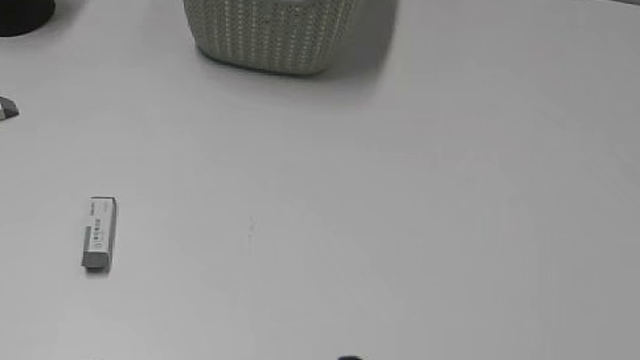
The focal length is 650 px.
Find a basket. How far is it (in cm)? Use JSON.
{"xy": [294, 35], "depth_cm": 48.0}
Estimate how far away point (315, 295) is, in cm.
40.3
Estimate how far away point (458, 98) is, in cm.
51.2
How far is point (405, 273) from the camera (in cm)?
41.5
